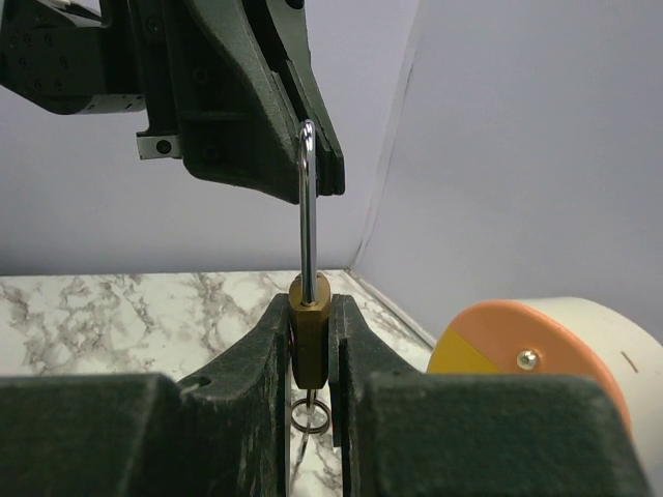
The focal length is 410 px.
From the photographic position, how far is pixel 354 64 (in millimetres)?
824

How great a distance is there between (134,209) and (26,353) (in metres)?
0.304

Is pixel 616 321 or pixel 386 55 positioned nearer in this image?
pixel 616 321

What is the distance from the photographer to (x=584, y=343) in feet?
1.280

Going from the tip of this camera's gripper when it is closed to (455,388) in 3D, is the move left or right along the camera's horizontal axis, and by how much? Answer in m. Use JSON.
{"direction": "right", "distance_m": 0.017}

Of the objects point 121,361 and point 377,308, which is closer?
point 121,361

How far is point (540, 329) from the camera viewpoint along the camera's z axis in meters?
0.416

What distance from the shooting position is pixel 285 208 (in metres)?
0.894

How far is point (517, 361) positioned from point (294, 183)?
391 millimetres

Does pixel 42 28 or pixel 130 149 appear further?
pixel 130 149

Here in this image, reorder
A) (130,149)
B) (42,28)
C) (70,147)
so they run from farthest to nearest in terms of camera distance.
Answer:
(130,149), (70,147), (42,28)

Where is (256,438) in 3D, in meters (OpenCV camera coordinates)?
(-0.011, 0.028, 0.060)

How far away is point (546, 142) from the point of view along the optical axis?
0.637 meters

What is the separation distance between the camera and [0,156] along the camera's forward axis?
61.1 centimetres

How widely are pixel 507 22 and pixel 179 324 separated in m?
0.750

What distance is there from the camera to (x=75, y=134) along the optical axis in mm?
644

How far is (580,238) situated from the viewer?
594 millimetres

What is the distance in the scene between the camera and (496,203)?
0.711m

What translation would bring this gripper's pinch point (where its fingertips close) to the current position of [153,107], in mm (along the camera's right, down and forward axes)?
(-68, -78, 20)

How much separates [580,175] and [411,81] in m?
0.438

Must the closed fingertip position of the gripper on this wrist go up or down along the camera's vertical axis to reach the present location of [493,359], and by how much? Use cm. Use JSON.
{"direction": "down", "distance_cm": 10.5}

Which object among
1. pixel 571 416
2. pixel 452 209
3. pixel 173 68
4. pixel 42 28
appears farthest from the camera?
pixel 452 209

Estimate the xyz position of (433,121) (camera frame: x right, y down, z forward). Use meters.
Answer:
(0.206, -0.265, 0.836)

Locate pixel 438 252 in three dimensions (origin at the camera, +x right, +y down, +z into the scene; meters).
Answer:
(0.212, 0.003, 0.823)

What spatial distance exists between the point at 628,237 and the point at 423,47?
0.560 m

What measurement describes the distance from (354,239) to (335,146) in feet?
2.991

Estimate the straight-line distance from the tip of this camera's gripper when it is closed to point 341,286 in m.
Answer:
0.795
